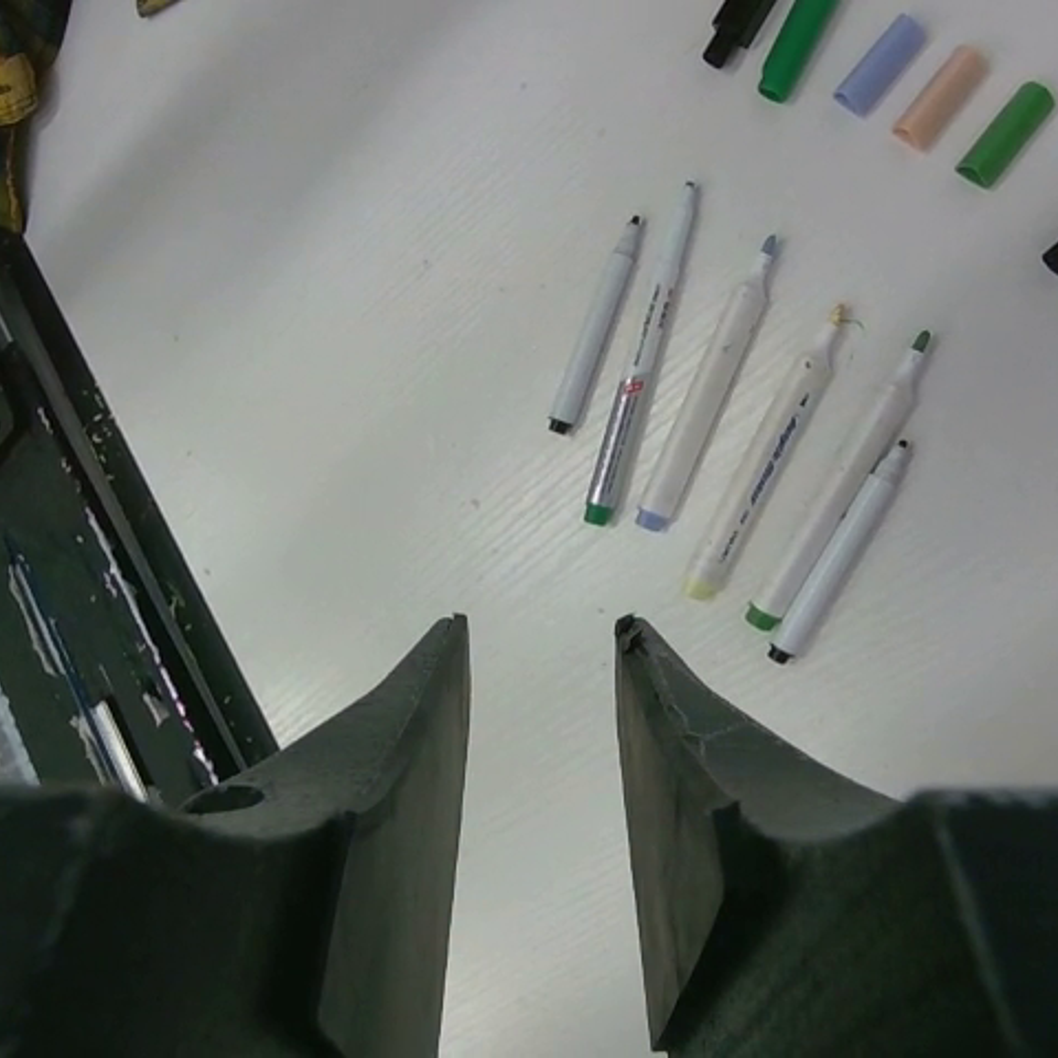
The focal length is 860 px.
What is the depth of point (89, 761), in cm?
44.7
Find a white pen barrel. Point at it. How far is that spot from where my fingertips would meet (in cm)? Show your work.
Where the fingertips would meet: pixel (542, 629), depth ≈ 14.9 cm
White pen barrel: pixel (869, 508), depth ≈ 28.5 cm
Forward = object depth - fingertip depth = 28.5 - 14.9 = 13.6 cm
Right of the fingertips ≈ 10.7 cm
Down from the fingertips ≈ -2.5 cm
Distance = √(forward² + right² + down²) = √(13.6² + 10.7² + (-2.5)²) = 17.5 cm
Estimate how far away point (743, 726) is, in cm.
9.7
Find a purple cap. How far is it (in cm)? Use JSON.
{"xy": [884, 65], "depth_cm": 28.3}
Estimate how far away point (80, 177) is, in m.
0.462
